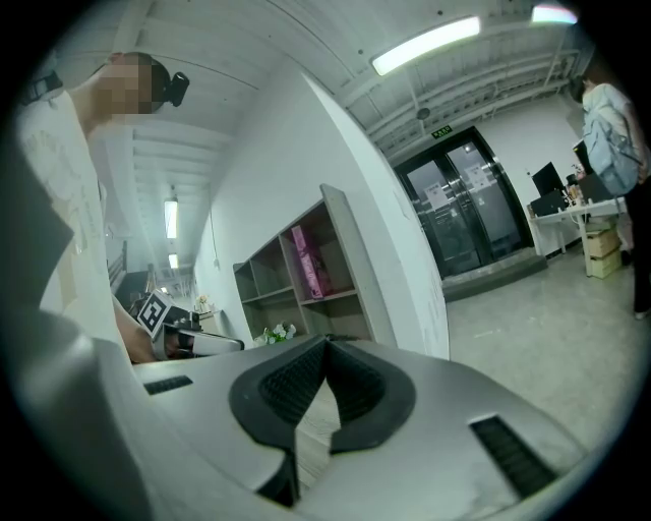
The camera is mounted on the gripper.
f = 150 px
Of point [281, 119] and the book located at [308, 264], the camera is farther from point [281, 119].
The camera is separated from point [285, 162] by seventy-four centimetres.
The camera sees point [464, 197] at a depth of two hundred nine centimetres.
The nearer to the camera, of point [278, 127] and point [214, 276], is point [278, 127].
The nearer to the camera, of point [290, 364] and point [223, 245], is point [290, 364].
